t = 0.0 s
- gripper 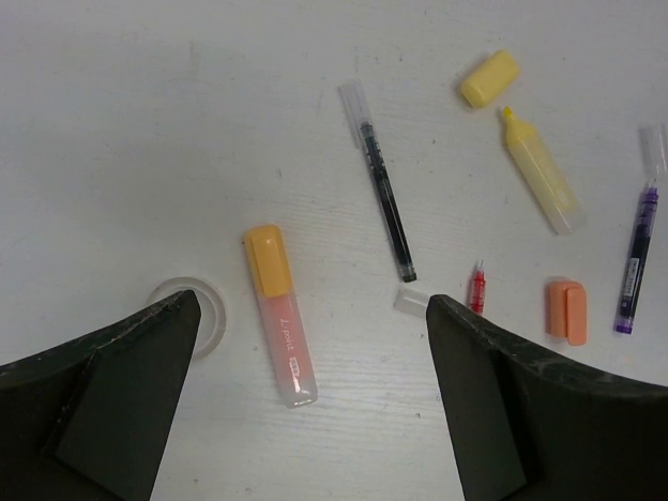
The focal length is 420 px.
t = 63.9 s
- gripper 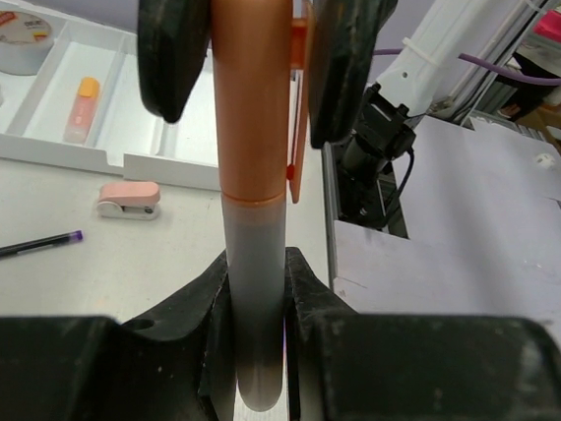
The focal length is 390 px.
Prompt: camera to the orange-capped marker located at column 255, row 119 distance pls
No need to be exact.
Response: About 3 in.

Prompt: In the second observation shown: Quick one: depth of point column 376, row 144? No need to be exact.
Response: The camera is 20 in from point column 376, row 144.

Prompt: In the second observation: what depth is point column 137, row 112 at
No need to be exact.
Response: Close to 21 in.

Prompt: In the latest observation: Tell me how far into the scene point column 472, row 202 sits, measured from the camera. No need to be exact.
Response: Its depth is about 26 in.

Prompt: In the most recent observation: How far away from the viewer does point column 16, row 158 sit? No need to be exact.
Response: Looks like 17 in.

